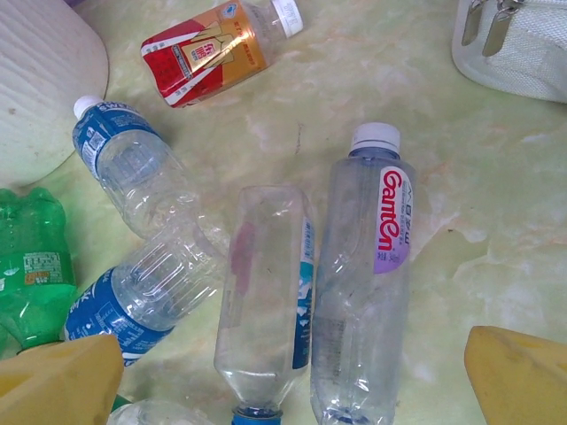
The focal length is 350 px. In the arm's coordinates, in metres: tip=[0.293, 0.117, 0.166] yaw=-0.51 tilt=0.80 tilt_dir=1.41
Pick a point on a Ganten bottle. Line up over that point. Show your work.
Ganten bottle: at (363, 283)
Where the gripper would land: (356, 333)
Offset right in the image ~ 0.006 m
Offset up in the image ~ 0.025 m
Image right, in the arm's axes = (cos(yaw), sin(yaw)) = (cos(-0.51), sin(-0.51)) = (0.873, -0.488)
Image up, in the arm's axes = (-sin(yaw), cos(yaw)) = (0.488, 0.873)
Move = offset right * image right + offset up * image up = 0.006 * (0.873, -0.488) + 0.025 * (0.488, 0.873) = (0.017, 0.019) m
Target = tip + move = (0.293, 0.117) + (0.017, 0.019) = (0.310, 0.136) m
Distance to move = sqrt(0.017**2 + 0.019**2) = 0.025 m
Lined up before moving (within 0.02 m)? 0.025 >= 0.02, so no
